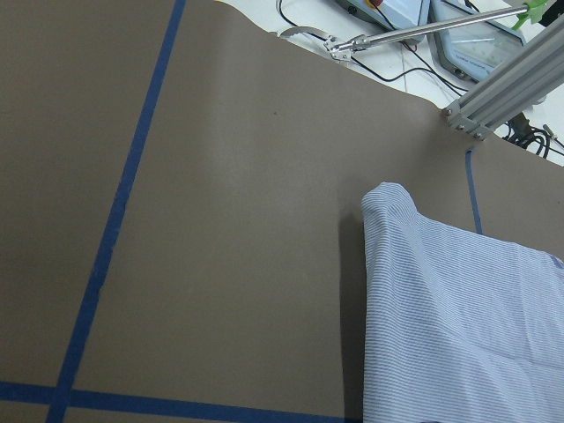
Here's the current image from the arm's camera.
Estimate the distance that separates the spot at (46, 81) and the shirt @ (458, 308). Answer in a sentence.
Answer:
A string stretched from the spot at (46, 81) to the shirt @ (458, 308) would measure 17.0 inches.
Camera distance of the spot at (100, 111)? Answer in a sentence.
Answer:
From where the picture was taken, the spot at (100, 111) is about 13.5 inches away.
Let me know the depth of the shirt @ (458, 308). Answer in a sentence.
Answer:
The camera sees the shirt @ (458, 308) at a depth of 16.5 inches.
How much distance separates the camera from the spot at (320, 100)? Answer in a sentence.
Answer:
The spot at (320, 100) sits 18.4 inches from the camera.
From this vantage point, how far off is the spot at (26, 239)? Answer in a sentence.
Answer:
In camera coordinates, the spot at (26, 239) has a depth of 10.9 inches.
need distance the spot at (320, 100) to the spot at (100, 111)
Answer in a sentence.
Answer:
The distance separating the spot at (320, 100) and the spot at (100, 111) is roughly 9.3 inches.
